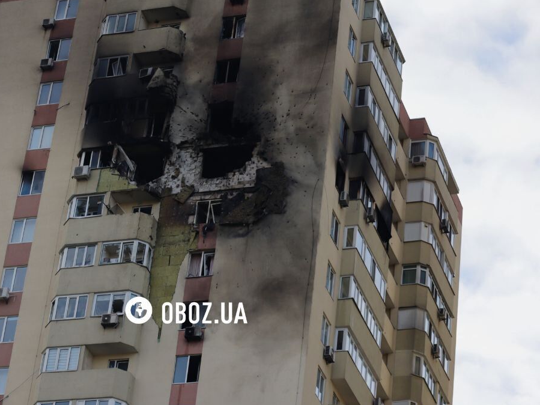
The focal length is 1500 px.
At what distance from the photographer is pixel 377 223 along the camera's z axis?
7170cm

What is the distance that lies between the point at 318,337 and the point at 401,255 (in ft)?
48.7

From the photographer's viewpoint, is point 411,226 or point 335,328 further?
point 411,226

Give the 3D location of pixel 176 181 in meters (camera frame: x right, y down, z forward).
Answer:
(-4.22, -0.97, 68.20)

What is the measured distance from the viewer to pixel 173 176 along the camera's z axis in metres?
68.4

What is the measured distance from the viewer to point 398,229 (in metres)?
77.4

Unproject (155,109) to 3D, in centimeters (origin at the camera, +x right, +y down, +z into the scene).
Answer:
(-538, -435, 7042)

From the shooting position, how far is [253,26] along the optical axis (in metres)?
71.3

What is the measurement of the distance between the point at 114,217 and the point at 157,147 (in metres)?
4.31

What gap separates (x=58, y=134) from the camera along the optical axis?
233 feet

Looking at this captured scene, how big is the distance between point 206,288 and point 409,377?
13.7 meters

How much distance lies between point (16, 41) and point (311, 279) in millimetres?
21956

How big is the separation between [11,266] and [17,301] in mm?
1855

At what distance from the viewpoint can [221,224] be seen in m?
65.6

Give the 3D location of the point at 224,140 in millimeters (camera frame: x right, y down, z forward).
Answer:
(-2078, -2803, 68470)

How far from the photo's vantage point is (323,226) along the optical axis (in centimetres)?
6522

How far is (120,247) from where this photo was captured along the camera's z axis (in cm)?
6593

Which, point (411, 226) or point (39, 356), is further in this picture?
point (411, 226)

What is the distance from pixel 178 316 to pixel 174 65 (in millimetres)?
13883

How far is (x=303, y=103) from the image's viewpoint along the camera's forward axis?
68133 millimetres

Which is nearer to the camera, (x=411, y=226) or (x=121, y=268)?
(x=121, y=268)
